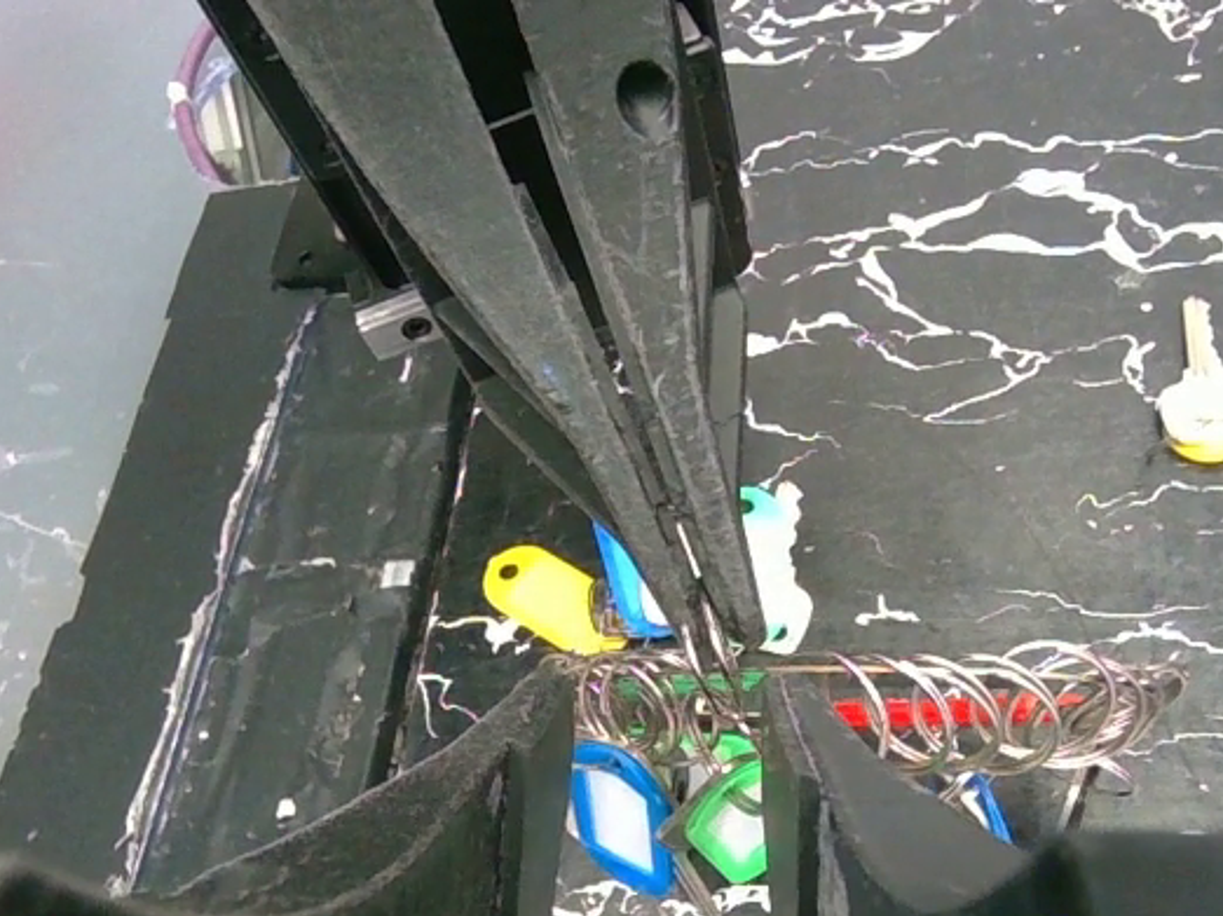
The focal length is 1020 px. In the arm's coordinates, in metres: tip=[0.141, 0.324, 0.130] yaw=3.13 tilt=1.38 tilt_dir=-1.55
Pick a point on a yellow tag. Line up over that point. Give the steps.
Yellow tag: pixel (535, 586)
Spot straight below the gripper: (702, 765)
Gap right in the picture: about -0.062 m
Gap up in the picture: about 0.080 m
Picture right, in the arm's axes = (cos(yaw), sin(yaw)) = (cos(3.13), sin(3.13)) = (-1.000, 0.012)
Picture up, in the arm's axes = (-sin(yaw), cos(yaw)) = (-0.012, -1.000)
Move = gap right * picture right + gap up * picture up = -0.062 * (-1.000, 0.012) + 0.080 * (-0.012, -1.000) = (0.061, -0.081) m
Goal = tip + move = (0.141, 0.324) + (0.061, -0.081) = (0.202, 0.243) m
Distance to move = sqrt(0.061^2 + (-0.081)^2) = 0.101 m
Already lined up (within 0.02 m)? 0.101 >= 0.02, so no
